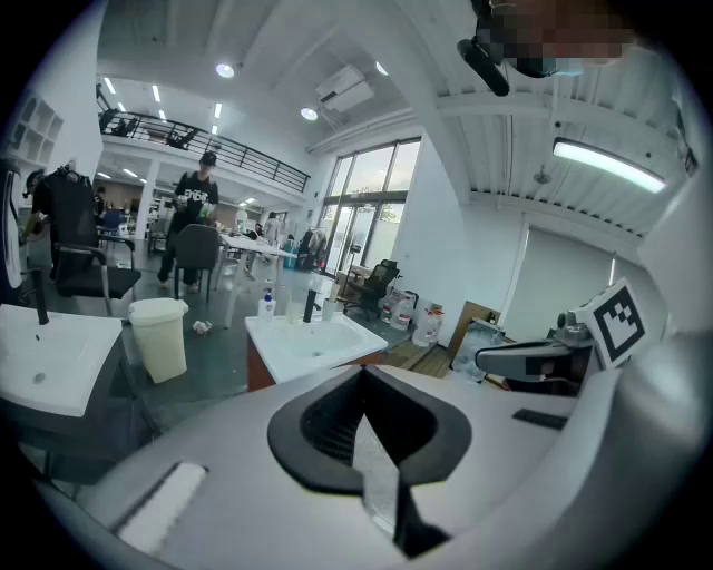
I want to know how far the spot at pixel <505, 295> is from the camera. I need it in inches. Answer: Approximately 84.3 in
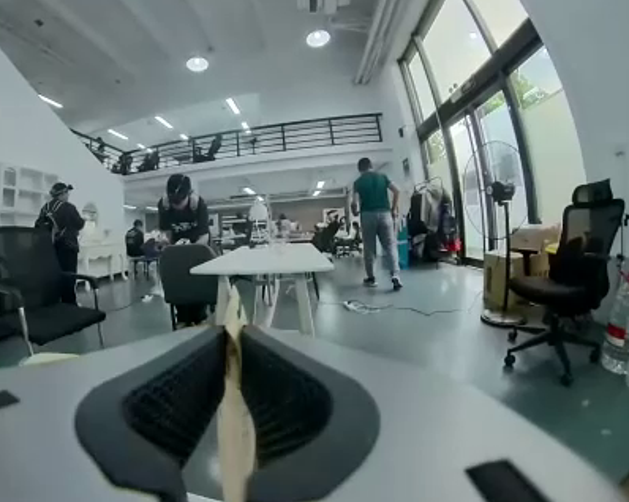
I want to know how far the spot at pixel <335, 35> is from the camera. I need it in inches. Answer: Approximately 175.0 in
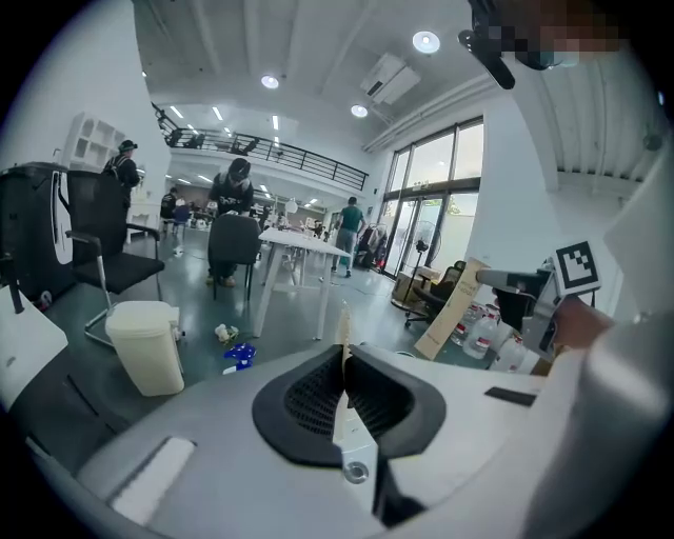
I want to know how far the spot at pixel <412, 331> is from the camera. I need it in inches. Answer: Approximately 68.2 in
